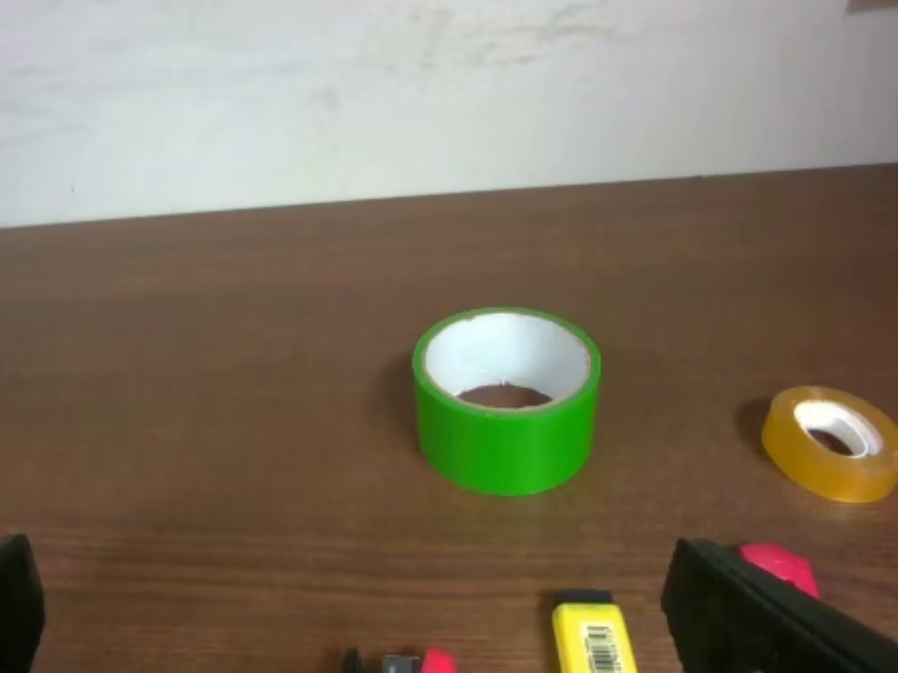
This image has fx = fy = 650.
Q1. Not the length, the width: how wide is the green tape roll at pixel (505, 451)? I need it in cm. A rough figure will do.
A1. About 8 cm

Q2. what is distance of the smaller yellow tape roll at pixel (848, 479) to the camera
I need it in cm. A rough figure will do.
A2. About 28 cm

